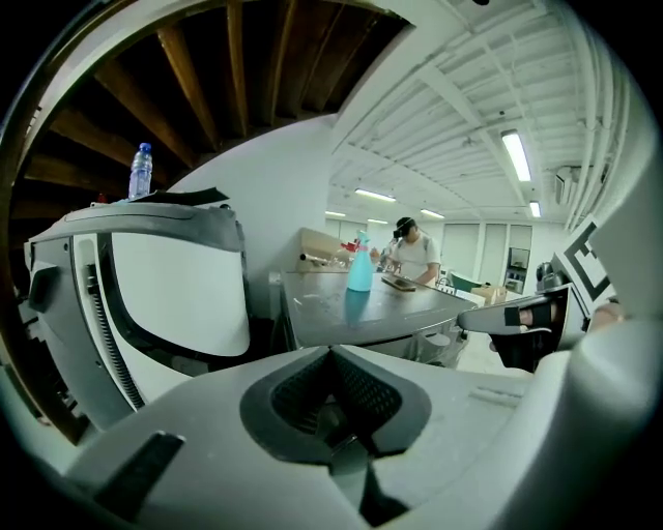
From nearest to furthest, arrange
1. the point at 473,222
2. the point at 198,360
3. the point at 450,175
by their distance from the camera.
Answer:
the point at 198,360 → the point at 450,175 → the point at 473,222

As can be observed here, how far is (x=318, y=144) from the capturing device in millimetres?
1482

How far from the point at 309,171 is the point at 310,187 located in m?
0.18

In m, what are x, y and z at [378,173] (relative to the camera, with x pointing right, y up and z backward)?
(1.024, 1.981, -2.983)

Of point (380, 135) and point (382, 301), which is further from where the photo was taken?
point (380, 135)

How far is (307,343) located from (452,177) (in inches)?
150.29

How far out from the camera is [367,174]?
3134mm

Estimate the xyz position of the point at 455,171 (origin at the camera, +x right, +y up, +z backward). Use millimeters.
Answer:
(2318, 1767, -2195)

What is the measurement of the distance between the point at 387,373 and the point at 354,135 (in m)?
2.73

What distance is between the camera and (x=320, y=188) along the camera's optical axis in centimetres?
163.5

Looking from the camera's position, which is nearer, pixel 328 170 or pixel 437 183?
pixel 328 170

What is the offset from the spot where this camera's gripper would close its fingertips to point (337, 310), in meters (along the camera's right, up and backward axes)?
(0.007, -0.047, -0.238)

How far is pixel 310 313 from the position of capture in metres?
0.32

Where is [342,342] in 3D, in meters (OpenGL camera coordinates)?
(0.018, -0.118, -0.229)

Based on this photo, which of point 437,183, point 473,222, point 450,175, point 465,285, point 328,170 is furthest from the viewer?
point 473,222

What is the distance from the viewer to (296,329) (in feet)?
0.83

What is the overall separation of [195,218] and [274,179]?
135.3 centimetres

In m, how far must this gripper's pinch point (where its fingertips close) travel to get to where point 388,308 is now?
0.30

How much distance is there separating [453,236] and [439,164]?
3.33 m

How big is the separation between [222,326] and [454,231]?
20.397ft

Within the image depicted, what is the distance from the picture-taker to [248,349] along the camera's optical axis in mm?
414

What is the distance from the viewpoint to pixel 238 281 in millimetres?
406

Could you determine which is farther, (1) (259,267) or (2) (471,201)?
(2) (471,201)

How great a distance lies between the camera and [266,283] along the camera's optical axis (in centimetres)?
155.3

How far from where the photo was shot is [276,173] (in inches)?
53.63

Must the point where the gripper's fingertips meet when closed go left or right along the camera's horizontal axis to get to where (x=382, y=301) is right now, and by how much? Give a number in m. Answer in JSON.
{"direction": "right", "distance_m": 0.137}

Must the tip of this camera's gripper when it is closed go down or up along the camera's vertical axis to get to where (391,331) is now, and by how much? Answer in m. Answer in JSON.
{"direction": "down", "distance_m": 0.067}
